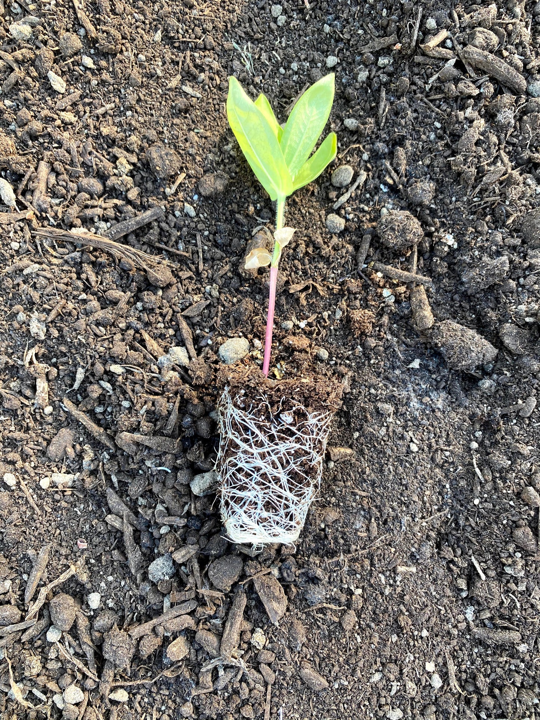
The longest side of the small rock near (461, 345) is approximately 22 mm.
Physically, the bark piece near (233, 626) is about 20 mm in length.
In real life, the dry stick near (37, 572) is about 20 mm long.
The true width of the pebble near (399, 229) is 13 mm.
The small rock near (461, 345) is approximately 13 mm in width.
